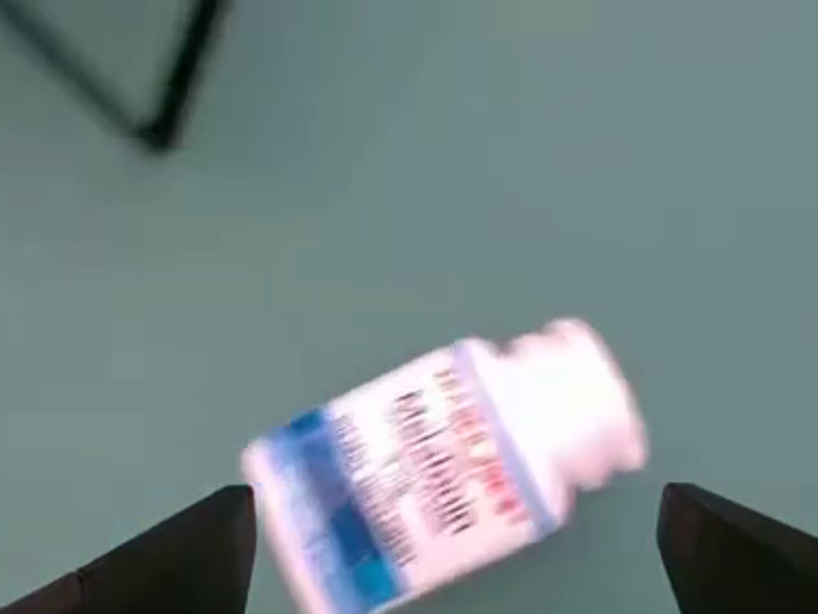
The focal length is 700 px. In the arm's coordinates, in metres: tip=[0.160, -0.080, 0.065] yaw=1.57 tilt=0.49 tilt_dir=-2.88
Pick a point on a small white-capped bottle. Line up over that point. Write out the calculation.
Small white-capped bottle: pixel (425, 475)
Going straight down, the gripper lands at: (465, 496)
Gap right in the picture ~ -0.009 m
Gap up in the picture ~ 0.005 m
Picture right, in the arm's axes = (cos(yaw), sin(yaw)) = (cos(1.57), sin(1.57)) = (0.001, 1.000)
Picture up, in the arm's axes = (-sin(yaw), cos(yaw)) = (-1.000, 0.001)
Move = gap right * picture right + gap up * picture up = -0.009 * (0.001, 1.000) + 0.005 * (-1.000, 0.001) = (-0.005, -0.009) m
Target = tip + move = (0.160, -0.080) + (-0.005, -0.009) = (0.155, -0.089) m
Distance to move = sqrt((-0.005)**2 + (-0.009)**2) = 0.010 m
Lined up to begin with (within 0.02 m)? 0.010 < 0.02, so yes
